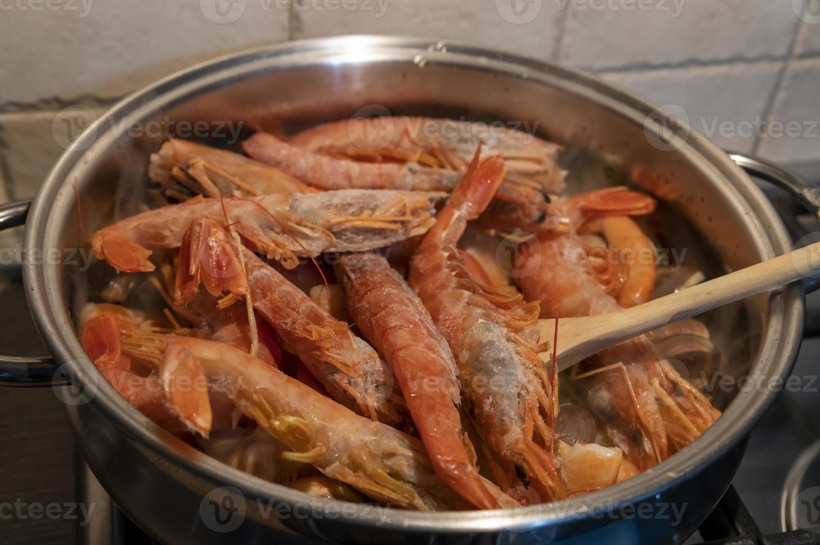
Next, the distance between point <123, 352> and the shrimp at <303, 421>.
The straight-line distance between point <123, 352> and the shrimp at <303, 421> is 0.084 m.
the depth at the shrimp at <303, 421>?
The shrimp at <303, 421> lies at roughly 0.353 m from the camera.
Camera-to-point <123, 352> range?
The distance between the camera and point <123, 352> comes out to 0.393 m.
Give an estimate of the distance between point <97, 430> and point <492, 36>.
The segment joining point <97, 430> and point <492, 36> has a length of 0.280 m.
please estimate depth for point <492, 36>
The distance between the lens and point <492, 36> is 0.523 m.
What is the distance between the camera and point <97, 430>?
The distance between the camera and point <97, 430> comes out to 0.355 m.
